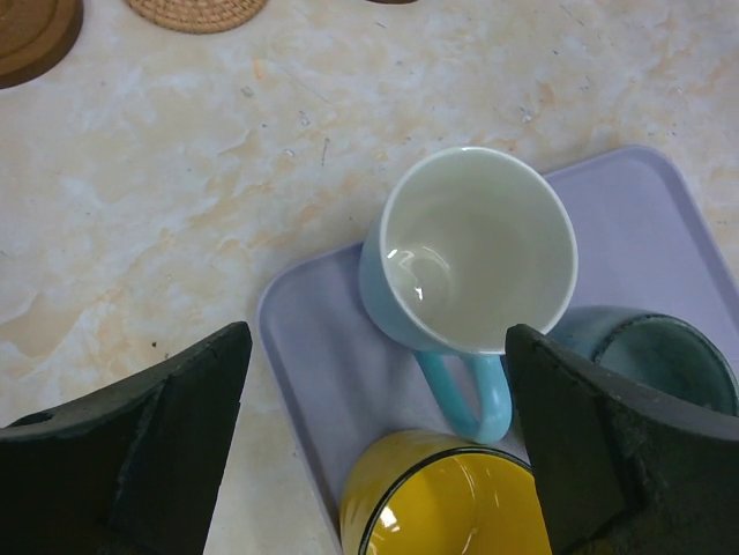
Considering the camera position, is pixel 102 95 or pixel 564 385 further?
pixel 102 95

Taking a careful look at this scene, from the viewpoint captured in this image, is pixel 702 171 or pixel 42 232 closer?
pixel 42 232

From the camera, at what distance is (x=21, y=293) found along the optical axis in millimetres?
234

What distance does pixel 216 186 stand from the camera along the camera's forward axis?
0.868 feet

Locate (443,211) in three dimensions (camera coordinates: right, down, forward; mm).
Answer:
(34, -34, 225)

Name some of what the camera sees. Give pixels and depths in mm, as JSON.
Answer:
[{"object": "lavender tray", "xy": [313, 347], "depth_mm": 255}, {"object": "yellow cup", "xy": [450, 497], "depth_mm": 242}, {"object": "grey-green cup", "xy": [658, 360], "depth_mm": 234}]

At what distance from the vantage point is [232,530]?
232 millimetres

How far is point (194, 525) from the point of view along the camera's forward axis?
0.107 m

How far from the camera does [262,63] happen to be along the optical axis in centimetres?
28.5

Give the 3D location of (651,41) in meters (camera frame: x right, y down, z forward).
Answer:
(0.218, -0.187, 0.351)

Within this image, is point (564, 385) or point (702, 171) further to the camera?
point (702, 171)

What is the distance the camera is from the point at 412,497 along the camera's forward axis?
24.0cm

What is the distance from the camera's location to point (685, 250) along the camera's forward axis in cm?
31.4

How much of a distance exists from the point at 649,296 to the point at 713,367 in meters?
0.104

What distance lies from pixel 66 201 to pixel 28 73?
78 millimetres

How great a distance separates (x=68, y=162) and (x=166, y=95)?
0.068m

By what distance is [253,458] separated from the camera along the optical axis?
0.240 meters

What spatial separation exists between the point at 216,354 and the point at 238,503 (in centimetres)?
15.3
